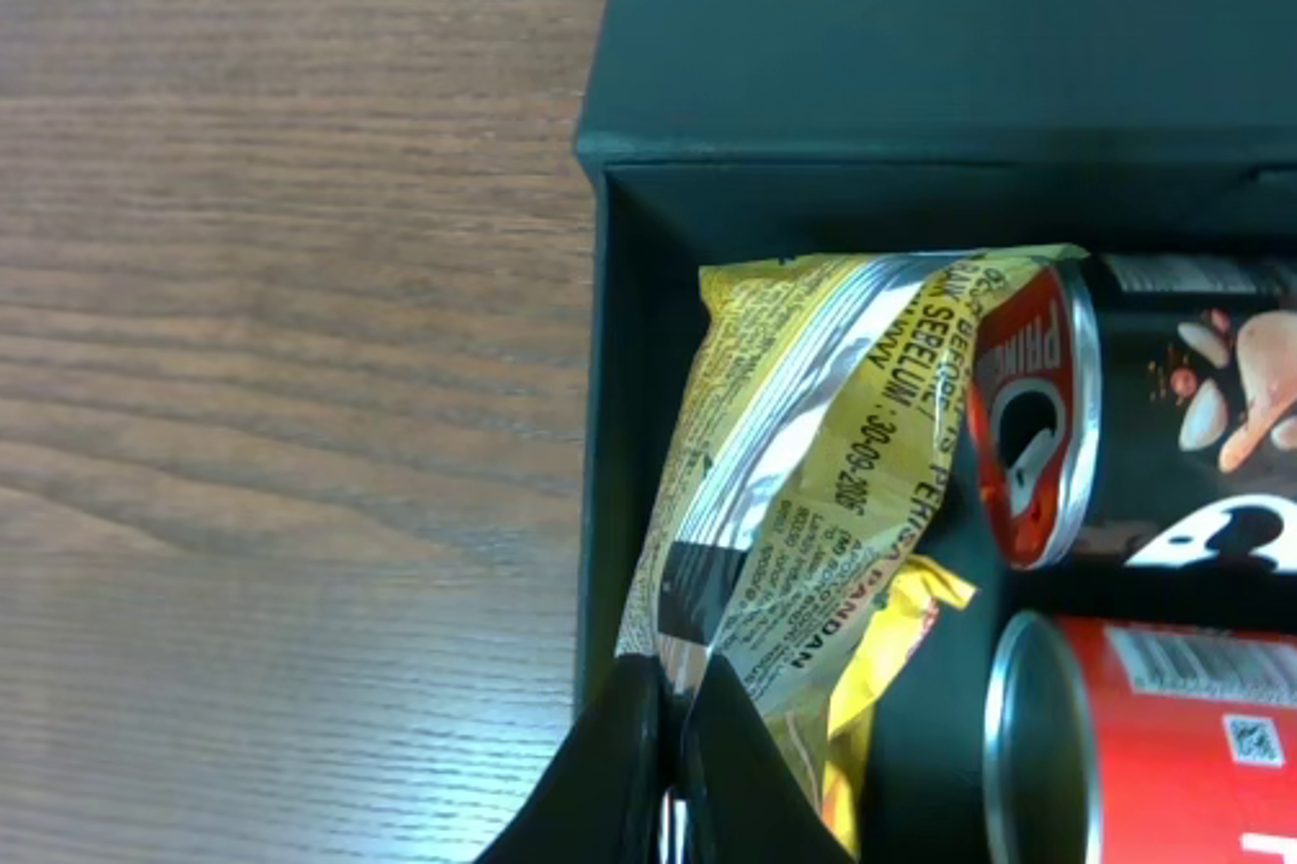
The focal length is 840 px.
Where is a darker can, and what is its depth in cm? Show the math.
Pixel: (1231, 413)
Edge pixels: (1225, 566), (1233, 262)
Span in pixels = sqrt((1233 - 1225)^2 + (566 - 262)^2) = 304 px
True span: about 6.0 cm
Distance from the camera = focal length * true span / span in pixels = 840 * 6.0 / 304 = 16.6 cm
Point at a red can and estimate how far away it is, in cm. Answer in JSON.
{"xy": [1195, 746], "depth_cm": 14.7}
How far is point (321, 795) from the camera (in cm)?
23.0
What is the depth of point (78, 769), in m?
0.238
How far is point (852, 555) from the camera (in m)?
0.103
